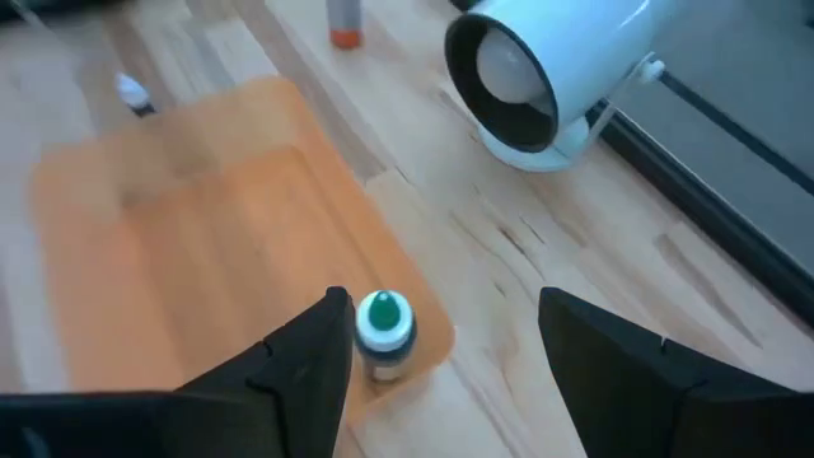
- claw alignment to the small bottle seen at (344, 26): left by 76mm, up by 104mm
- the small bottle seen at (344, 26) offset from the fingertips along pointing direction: 360mm
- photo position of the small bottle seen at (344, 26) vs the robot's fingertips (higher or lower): higher
